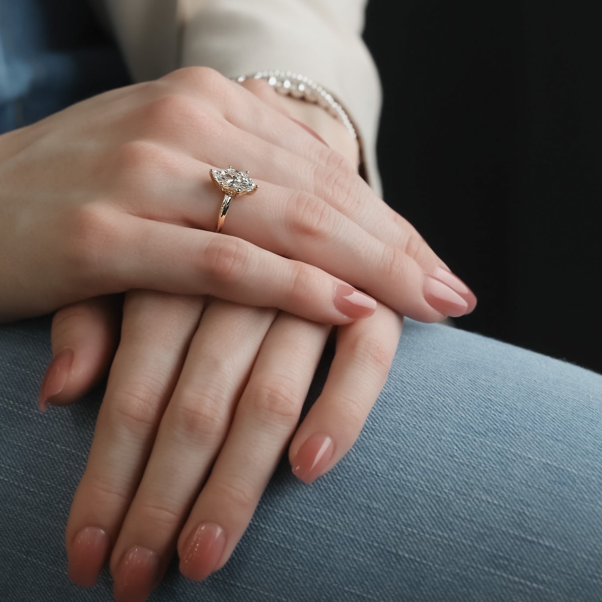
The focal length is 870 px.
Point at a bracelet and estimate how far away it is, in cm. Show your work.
Location: (304, 92)
Opposite edges: (230, 78), (355, 128)
Apparent span = √((355 − 230)² + (128 − 78)²) = 135 px
Actual span ≈ 4.3 cm
Depth = focal length × actual span ÷ apparent span = 870 × 4.3 ÷ 135 = 27.7 cm
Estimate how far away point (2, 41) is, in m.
0.277
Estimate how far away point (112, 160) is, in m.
0.197
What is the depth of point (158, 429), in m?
0.175
